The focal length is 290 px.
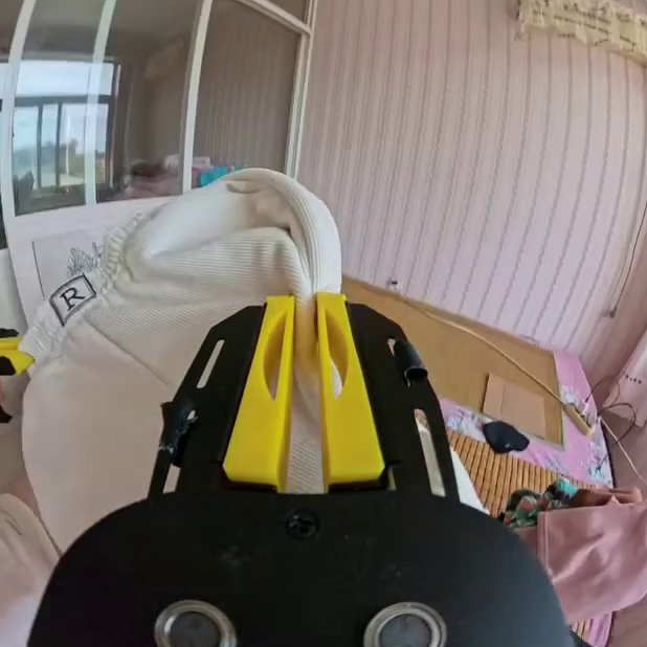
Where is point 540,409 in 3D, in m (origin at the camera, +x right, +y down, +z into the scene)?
(0.877, 0.365, 0.987)

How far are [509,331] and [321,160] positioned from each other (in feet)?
5.146

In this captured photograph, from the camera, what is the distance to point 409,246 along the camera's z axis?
1666 mm

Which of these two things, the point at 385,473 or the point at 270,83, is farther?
the point at 270,83

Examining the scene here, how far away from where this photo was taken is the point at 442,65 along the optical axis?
3.689 feet

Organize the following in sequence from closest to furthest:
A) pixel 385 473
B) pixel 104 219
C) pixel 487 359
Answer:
pixel 385 473 → pixel 104 219 → pixel 487 359

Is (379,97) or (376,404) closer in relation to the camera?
(376,404)

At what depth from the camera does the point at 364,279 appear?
190.3cm

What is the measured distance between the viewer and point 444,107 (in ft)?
4.038

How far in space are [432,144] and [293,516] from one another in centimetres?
175.4

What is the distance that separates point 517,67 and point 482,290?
1.244 meters

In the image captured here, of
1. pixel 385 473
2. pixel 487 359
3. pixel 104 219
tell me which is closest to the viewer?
pixel 385 473

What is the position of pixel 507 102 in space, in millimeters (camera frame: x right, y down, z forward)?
(968, -1086, 1056)

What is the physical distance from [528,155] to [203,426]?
172.9 centimetres

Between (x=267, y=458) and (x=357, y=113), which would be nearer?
(x=267, y=458)

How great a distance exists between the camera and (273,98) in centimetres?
156.6

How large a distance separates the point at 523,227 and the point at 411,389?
165.9 centimetres

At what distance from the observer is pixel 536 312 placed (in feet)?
4.606

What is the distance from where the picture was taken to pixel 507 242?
135.7cm

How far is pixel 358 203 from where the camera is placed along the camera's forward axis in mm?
1726

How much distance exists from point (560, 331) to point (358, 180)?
149.6 centimetres

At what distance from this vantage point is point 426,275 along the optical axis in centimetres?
167.6

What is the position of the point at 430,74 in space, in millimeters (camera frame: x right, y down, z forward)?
(618, -1327, 1180)
